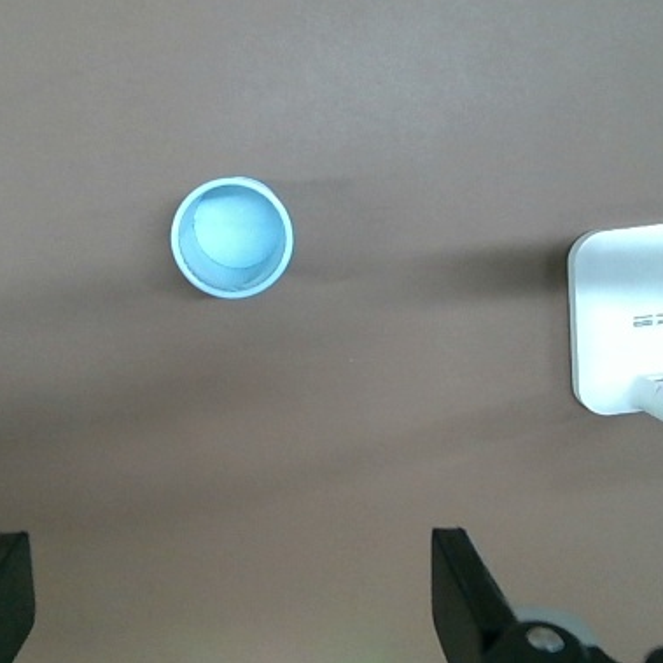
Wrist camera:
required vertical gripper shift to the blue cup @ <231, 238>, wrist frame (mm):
up by 59
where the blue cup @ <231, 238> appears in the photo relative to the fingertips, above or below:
above
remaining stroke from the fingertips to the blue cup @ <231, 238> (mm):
434
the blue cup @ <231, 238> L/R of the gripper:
left
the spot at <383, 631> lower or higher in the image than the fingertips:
lower
